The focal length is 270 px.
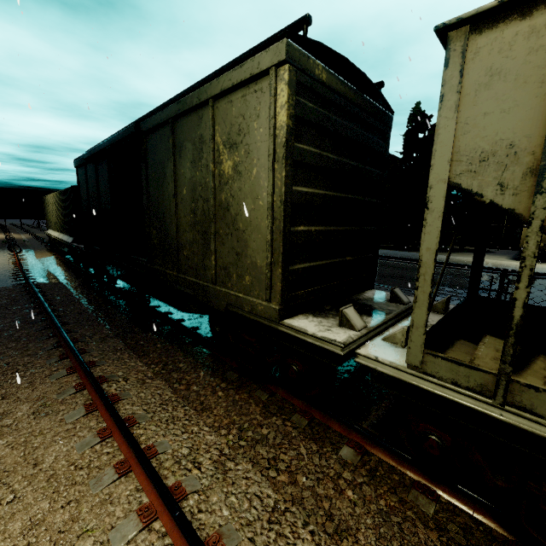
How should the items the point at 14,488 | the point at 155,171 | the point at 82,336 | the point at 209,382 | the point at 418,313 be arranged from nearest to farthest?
the point at 418,313 < the point at 14,488 < the point at 209,382 < the point at 155,171 < the point at 82,336

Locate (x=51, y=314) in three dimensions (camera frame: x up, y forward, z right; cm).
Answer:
(-110, 723, -586)

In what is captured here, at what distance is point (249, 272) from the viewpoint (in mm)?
4066

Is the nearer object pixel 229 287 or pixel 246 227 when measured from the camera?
pixel 246 227

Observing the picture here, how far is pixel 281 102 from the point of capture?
3250 mm

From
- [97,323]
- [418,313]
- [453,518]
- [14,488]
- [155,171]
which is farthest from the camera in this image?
[97,323]

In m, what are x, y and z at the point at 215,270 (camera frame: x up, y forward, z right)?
(0.05, 4.66, -0.98)

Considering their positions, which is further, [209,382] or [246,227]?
[209,382]

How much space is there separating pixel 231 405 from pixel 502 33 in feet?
16.3

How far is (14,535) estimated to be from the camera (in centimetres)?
245

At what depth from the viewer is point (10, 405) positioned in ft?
13.4

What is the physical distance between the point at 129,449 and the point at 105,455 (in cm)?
31

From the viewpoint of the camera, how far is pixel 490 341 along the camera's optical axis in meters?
2.74

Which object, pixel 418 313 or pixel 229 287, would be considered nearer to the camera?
pixel 418 313

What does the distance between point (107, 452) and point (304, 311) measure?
307 cm

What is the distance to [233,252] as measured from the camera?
4.28 m

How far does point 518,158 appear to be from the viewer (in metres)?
1.92

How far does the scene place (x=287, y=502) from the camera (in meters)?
2.90

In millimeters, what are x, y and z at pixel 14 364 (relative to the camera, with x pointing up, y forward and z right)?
(-1748, 5203, -4935)

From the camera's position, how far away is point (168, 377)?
16.6ft

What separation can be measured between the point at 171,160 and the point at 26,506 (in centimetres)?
513

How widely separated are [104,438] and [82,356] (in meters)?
2.71

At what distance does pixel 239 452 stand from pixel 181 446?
0.74 meters
